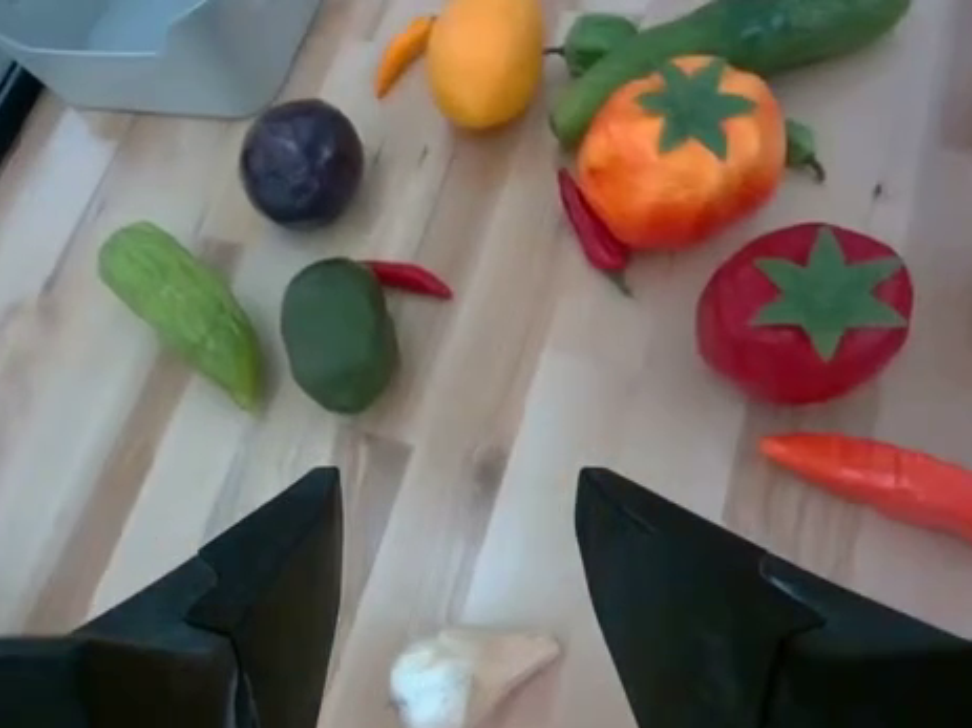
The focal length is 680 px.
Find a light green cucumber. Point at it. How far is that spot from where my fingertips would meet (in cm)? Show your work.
Where the fingertips would meet: pixel (460, 503), depth ≈ 11.0 cm
Light green cucumber: pixel (181, 309), depth ≈ 33.0 cm
Forward = object depth - fingertip depth = 33.0 - 11.0 = 22.0 cm
Right of the fingertips ≈ -11.5 cm
Down from the fingertips ≈ -5.6 cm
Total distance = sqrt(forward^2 + right^2 + down^2) = sqrt(22.0^2 + (-11.5)^2 + (-5.6)^2) = 25.4 cm
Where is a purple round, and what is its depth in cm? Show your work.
Location: (301, 160)
Edge pixels: (302, 99), (302, 225)
Size in pixels = 225 - 99 = 126 px
True size ≈ 6.3 cm
Distance = focal length * true size / size in pixels = 680 * 6.3 / 126 = 34.0 cm
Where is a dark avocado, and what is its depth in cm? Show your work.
Location: (339, 330)
Edge pixels: (317, 263), (361, 410)
Size in pixels = sqrt((361 - 317)^2 + (410 - 263)^2) = 153 px
True size ≈ 7.1 cm
Distance = focal length * true size / size in pixels = 680 * 7.1 / 153 = 31.6 cm
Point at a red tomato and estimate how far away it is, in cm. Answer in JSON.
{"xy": [803, 309], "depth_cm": 22.6}
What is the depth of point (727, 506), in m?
0.267
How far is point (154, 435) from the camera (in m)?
0.356
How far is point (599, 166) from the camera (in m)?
0.283
